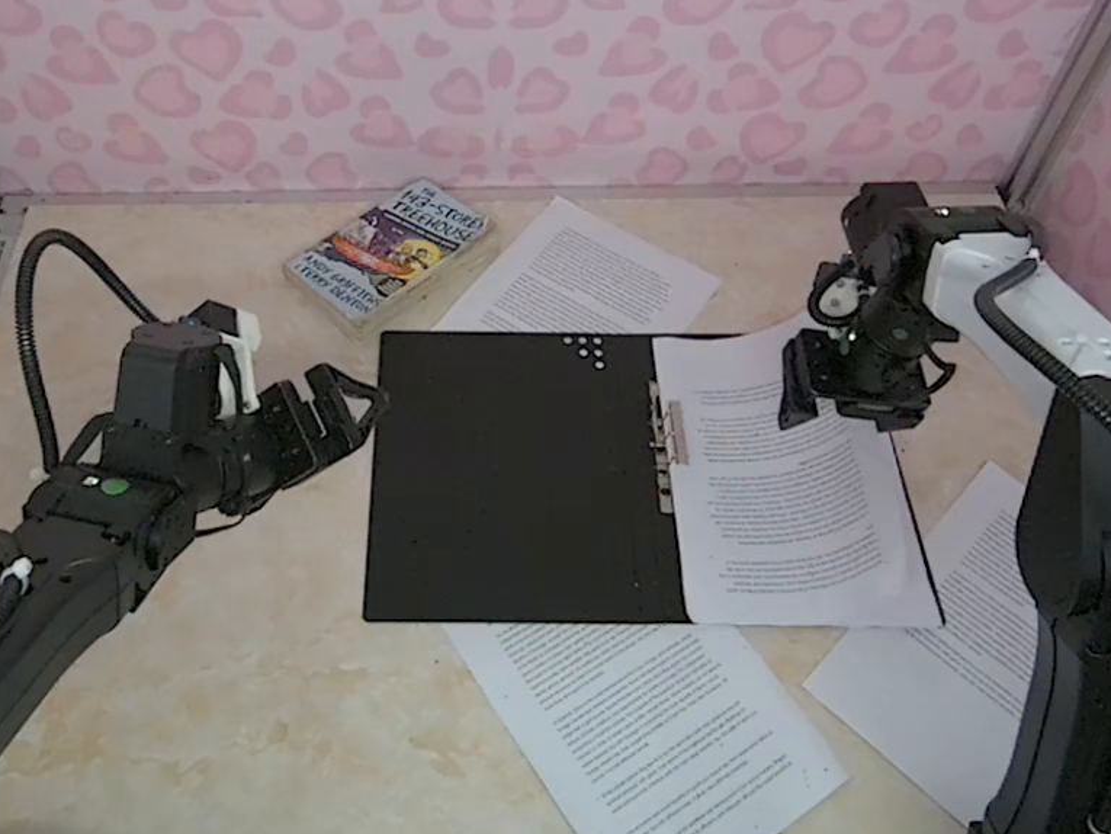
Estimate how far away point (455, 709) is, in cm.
87.5
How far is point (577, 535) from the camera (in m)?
0.960
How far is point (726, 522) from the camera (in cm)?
97.1
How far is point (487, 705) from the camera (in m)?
0.874
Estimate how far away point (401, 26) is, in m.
1.105
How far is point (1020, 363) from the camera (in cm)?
63.6
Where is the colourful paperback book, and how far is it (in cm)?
(395, 244), 115.9 cm
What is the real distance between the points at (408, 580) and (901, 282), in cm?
46.7
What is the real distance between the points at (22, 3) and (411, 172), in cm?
44.2
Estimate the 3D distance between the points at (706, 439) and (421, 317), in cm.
30.8
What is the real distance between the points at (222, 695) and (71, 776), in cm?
12.6
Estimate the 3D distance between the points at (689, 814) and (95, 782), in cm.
45.4
